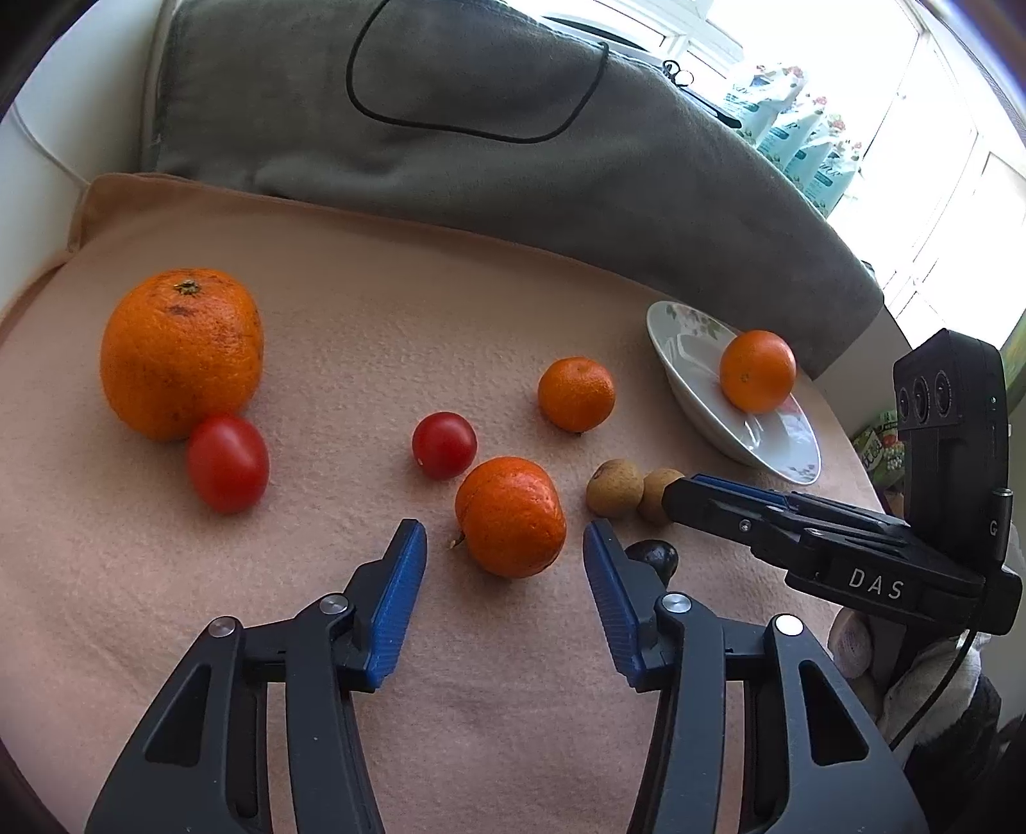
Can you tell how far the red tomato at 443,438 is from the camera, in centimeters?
about 14.2 centimeters
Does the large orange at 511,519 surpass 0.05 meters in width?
no
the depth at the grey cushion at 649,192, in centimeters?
about 24.5 centimeters
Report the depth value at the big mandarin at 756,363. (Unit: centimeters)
about 24.0 centimeters
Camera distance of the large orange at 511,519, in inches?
about 4.5 inches
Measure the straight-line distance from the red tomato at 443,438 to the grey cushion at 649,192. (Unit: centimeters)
about 24.5 centimeters
